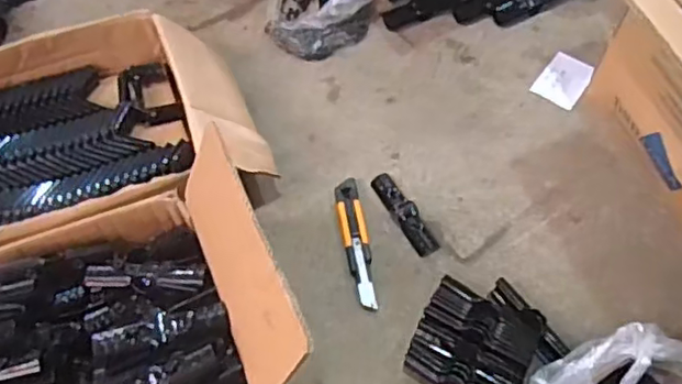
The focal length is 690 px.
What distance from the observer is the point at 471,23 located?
1096 mm

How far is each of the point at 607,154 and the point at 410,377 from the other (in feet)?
1.40

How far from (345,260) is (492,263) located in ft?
0.62

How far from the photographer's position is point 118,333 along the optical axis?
2.214 feet

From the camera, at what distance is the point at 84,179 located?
0.89 metres

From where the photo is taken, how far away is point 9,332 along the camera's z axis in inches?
27.15

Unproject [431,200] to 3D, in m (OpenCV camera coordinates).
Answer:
(0.122, 0.012, 0.940)

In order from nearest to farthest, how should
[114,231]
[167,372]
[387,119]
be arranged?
[167,372], [114,231], [387,119]

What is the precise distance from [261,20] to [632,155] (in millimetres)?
601

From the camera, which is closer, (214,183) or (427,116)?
(214,183)

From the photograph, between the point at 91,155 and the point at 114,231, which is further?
the point at 91,155

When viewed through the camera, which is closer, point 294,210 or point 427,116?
point 294,210

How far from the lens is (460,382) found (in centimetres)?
79.1

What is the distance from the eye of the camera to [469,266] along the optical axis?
0.88 meters

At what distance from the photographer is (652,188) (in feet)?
3.09

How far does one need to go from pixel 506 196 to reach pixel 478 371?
0.26 metres

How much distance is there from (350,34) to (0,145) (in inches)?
20.98

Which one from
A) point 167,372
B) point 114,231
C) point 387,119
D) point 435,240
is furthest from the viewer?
point 387,119

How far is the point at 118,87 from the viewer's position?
3.213 feet

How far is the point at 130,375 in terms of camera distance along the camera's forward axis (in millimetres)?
676

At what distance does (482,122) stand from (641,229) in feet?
0.86

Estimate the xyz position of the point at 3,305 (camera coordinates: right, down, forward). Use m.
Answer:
(-0.352, 0.118, 0.717)

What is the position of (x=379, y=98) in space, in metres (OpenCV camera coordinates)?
(0.058, -0.142, 1.049)
